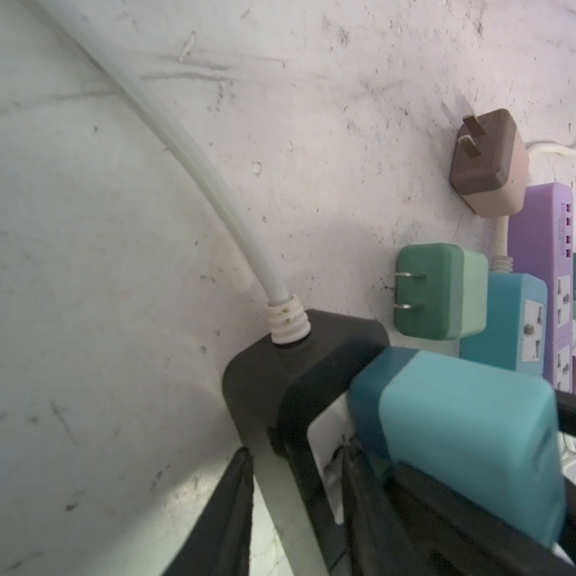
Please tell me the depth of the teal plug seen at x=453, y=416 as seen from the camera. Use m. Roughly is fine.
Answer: ~0.07 metres
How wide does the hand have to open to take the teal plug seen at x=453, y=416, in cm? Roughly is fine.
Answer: ~3 centimetres
